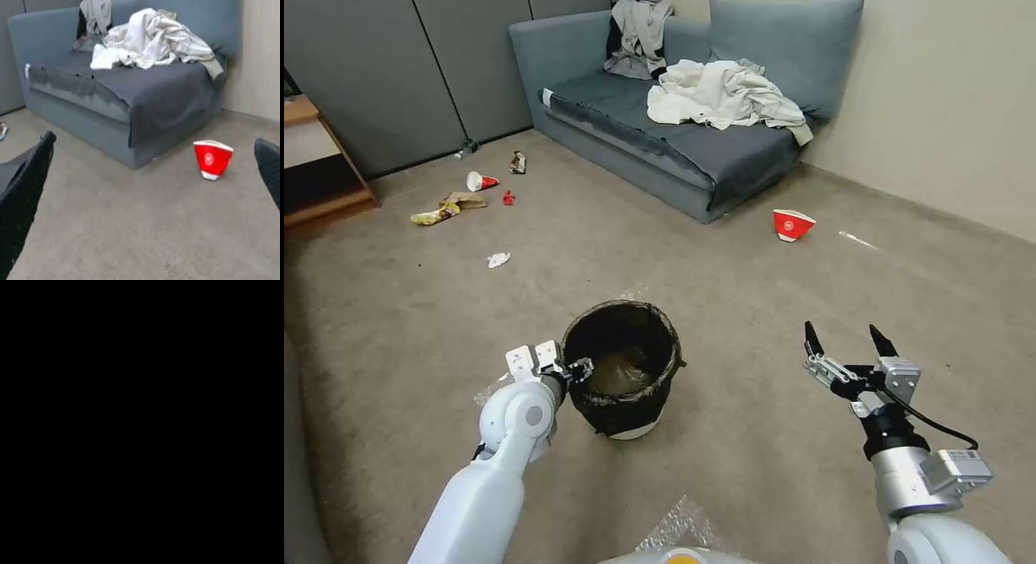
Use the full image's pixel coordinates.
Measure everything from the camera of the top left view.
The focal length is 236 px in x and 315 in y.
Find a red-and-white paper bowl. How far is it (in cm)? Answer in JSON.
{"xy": [213, 158], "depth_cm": 90.9}
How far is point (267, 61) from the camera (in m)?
1.21
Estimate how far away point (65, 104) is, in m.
1.36
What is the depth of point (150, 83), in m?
0.97
